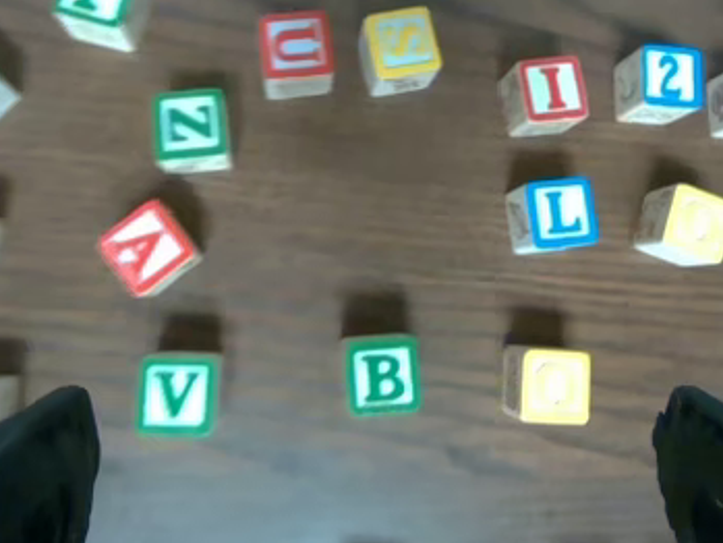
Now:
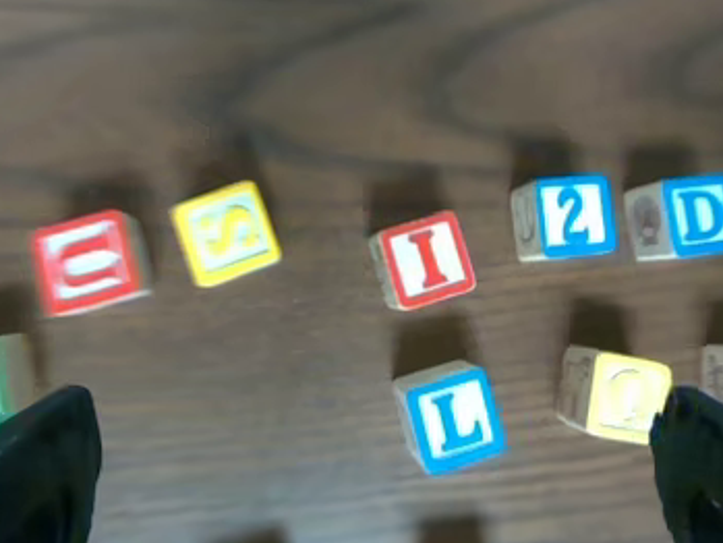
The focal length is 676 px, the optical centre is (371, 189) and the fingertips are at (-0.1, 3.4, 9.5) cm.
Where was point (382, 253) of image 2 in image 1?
[516, 80]
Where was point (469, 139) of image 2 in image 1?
[587, 19]
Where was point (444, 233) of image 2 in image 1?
[568, 71]
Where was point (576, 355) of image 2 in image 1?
[656, 194]
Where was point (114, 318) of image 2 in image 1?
[296, 108]
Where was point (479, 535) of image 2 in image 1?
[561, 328]
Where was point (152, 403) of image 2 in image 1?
[317, 176]
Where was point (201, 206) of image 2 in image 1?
[386, 19]
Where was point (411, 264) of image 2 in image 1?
[540, 89]
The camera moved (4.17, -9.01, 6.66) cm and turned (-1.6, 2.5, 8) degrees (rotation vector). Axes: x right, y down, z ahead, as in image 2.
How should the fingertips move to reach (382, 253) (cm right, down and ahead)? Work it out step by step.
Same point in image 1: (516, 80)
Lens distortion: small
Corrected for the turn = (516, 80) rotated by (1.6, -2.5, -8) degrees = (468, 44)
Parallax in y = 44 - 253 = -209 px
Pixels from centre = 44 - 189 = -145 px
Depth = (focal length * move down - pixels from centre * move ahead) / parallax = (676 * (-9.01) - (-145) * 6.66) / (-209) = (-6090.76 - (-965.7)) / (-209) = -5125.06 / (-209) = 24.5 cm
Right of the camera = (x - centre x) * depth / focal length = (382 - 371) * 24.5 / 676 = 0.4 cm
Down from the camera = (y - centre y) * depth / focal length = (253 - 189) * 24.5 / 676 = 2.3 cm
Offset = (right, down, depth) - fingertips = (0.4, 2.3, 24.5) - (-0.1, 3.4, 9.5) = (0.5, -1.1, 15.0) cm
Is that point where the fingertips would close? no
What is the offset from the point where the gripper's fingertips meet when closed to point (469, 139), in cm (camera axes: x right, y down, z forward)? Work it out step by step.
Same point in image 1: (587, 19)
Lens distortion: small
Corrected for the turn = (587, 19) rotated by (1.6, -2.5, -8) degrees = (530, -25)
Parallax in y = -25 - 139 = -164 px
Pixels from centre = -25 - 189 = -214 px
Depth = (focal length * move down - pixels from centre * move ahead) / parallax = (676 * (-9.01) - (-214) * 6.66) / (-164) = (-6090.76 - (-1425.24)) / (-164) = -4665.52 / (-164) = 28.4 cm
Right of the camera = (x - centre x) * depth / focal length = (469 - 371) * 28.4 / 676 = 4.1 cm
Down from the camera = (y - centre y) * depth / focal length = (139 - 189) * 28.4 / 676 = -2.1 cm
Offset = (right, down, depth) - fingertips = (4.1, -2.1, 28.4) - (-0.1, 3.4, 9.5) = (4.2, -5.5, 18.9) cm
Is that point where the fingertips would close? no
